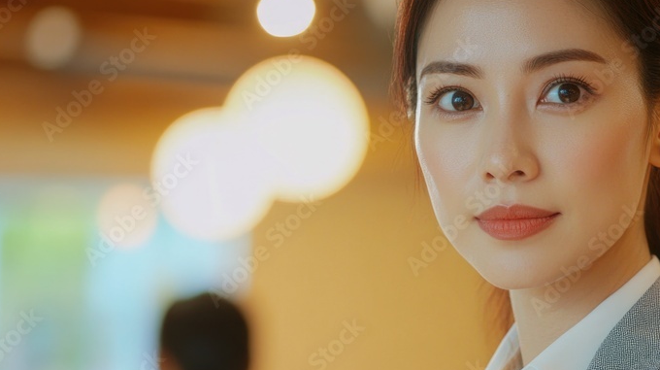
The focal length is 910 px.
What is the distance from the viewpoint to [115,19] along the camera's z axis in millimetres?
3285

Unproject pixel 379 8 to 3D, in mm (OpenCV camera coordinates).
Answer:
(186, -657, 3397)

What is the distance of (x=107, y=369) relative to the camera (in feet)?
10.9

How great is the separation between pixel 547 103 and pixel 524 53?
0.21 feet

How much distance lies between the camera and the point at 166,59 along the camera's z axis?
134 inches

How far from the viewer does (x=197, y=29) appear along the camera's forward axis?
3387 mm

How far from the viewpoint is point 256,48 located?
11.3 ft

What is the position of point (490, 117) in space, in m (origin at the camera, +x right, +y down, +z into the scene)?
(0.18, -0.08, 1.04)

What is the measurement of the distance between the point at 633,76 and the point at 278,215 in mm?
2553

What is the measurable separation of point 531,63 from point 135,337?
2609 mm

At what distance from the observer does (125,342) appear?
3.36m

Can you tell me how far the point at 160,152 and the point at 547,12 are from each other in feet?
8.49

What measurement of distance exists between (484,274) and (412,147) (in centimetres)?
28

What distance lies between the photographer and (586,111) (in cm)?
103

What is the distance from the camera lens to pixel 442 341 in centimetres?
352

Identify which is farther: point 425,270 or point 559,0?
point 425,270

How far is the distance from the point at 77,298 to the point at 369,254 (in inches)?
43.4

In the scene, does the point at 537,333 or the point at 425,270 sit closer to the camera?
the point at 537,333

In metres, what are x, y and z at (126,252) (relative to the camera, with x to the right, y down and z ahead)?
(-0.76, 0.25, 3.45)

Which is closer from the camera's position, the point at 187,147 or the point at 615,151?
the point at 615,151

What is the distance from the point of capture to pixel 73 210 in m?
3.43
